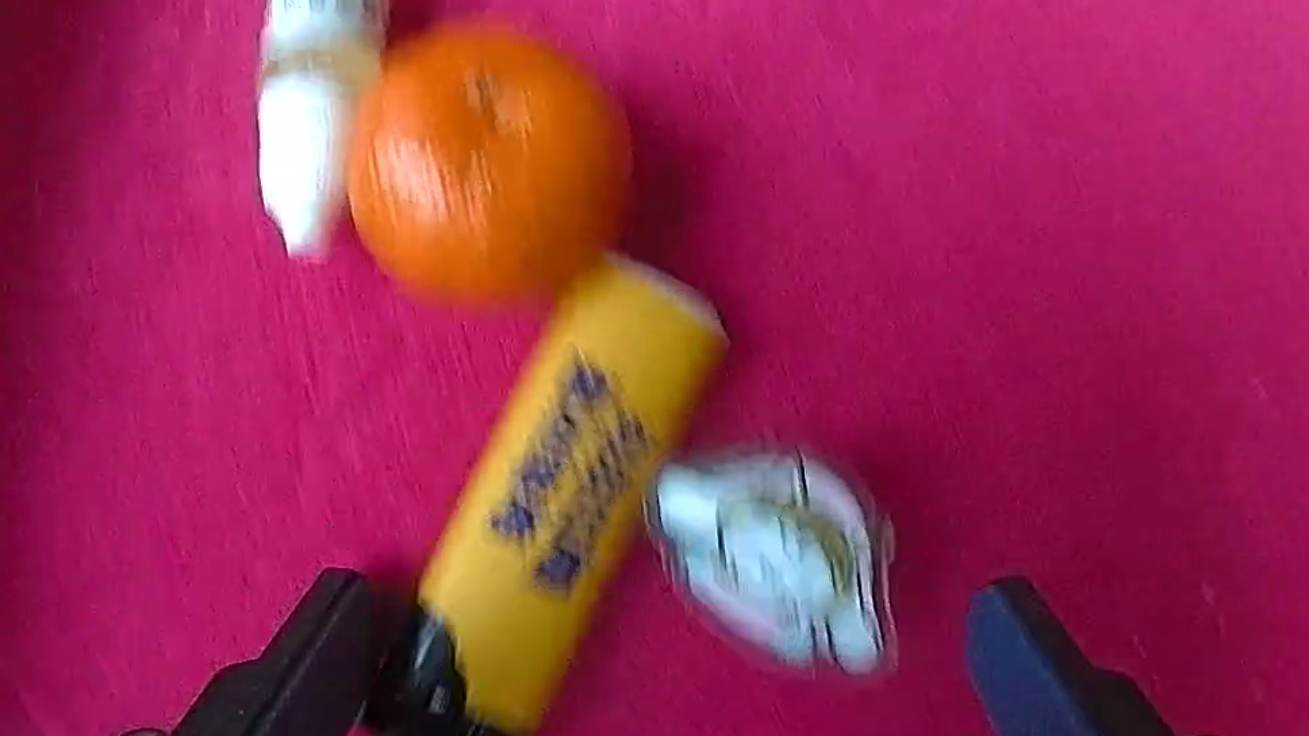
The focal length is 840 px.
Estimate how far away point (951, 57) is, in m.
0.157
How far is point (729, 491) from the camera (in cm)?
11.7
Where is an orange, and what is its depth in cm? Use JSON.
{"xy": [488, 160], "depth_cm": 10.5}
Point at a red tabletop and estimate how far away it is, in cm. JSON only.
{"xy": [955, 167], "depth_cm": 15.2}
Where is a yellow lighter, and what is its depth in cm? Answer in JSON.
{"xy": [569, 525], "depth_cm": 11.1}
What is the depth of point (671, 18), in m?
0.143
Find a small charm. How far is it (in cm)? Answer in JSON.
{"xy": [772, 552], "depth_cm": 11.6}
